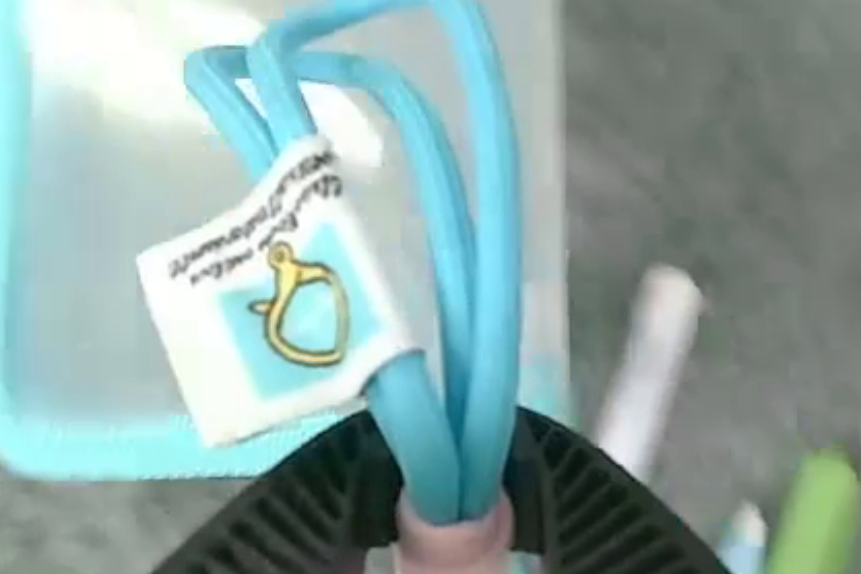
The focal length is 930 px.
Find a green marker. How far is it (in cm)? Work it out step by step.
Location: (810, 560)
Opposite edges: (776, 532), (851, 555)
Apparent size = √((851 - 776)² + (555 - 532)²) = 78 px
Actual size ≈ 1.8 cm
Distance = focal length × actual size / apparent size = 930 × 1.8 / 78 = 21.5 cm
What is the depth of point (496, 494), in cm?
12.1
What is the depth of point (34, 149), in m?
0.224
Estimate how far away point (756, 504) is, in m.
0.217
